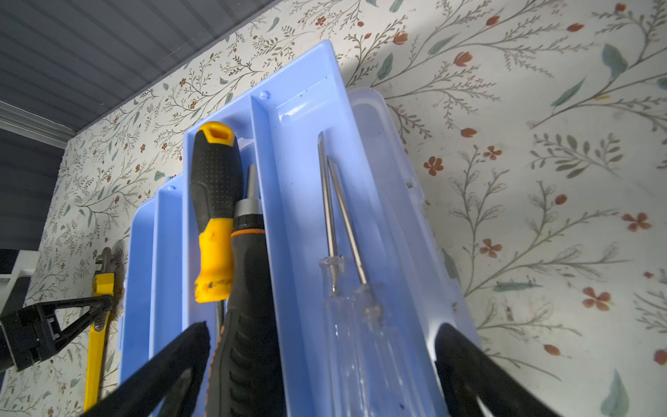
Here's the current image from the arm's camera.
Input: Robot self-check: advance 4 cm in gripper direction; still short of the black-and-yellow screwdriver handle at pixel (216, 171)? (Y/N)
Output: Y
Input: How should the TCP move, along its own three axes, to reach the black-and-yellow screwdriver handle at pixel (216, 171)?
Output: Move 2.4 in left, 1.6 in up and 2.8 in forward.
